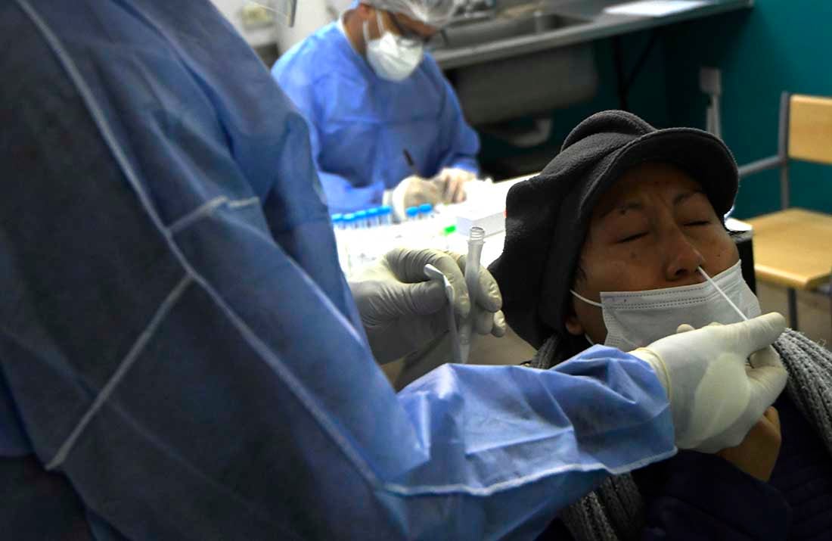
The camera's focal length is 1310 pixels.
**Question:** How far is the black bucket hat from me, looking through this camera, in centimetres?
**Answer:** Around 119.3 centimeters.

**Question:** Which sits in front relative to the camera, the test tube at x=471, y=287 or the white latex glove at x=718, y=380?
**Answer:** The white latex glove.

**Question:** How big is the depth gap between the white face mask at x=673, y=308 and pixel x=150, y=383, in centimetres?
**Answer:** Around 28.6 centimeters.

